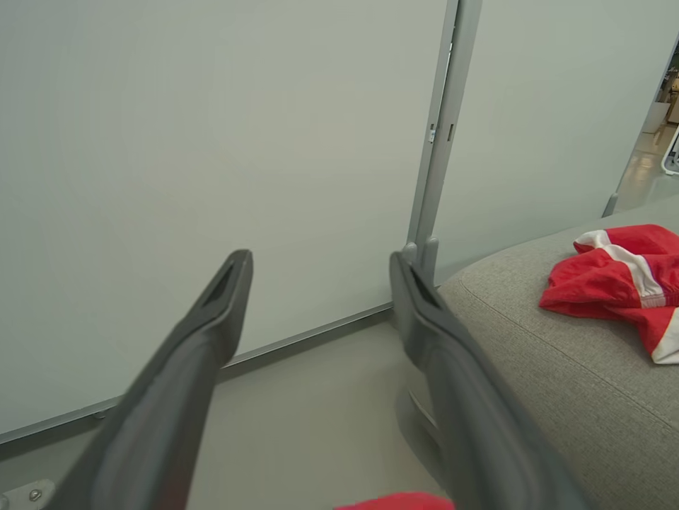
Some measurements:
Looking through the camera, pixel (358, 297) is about 78.5 cm away.
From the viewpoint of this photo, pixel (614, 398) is 35.0 cm away.
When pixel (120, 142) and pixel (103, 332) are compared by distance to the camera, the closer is pixel (120, 142).
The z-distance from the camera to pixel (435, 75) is 63.0 cm.
